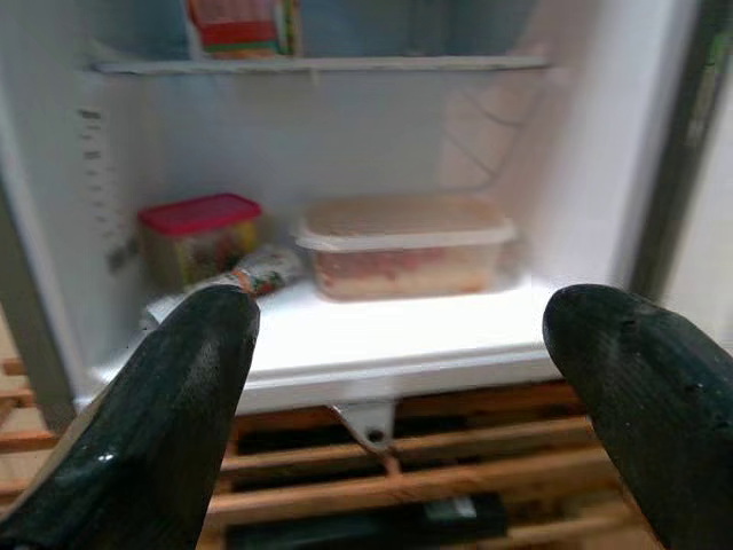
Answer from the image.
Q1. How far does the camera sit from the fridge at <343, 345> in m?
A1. 0.335

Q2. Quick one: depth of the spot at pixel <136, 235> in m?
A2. 0.368

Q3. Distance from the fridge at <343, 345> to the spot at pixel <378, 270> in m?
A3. 0.072

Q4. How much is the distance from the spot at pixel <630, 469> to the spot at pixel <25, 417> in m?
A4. 0.386

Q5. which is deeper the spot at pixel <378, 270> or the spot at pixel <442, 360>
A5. spot at pixel <378, 270>

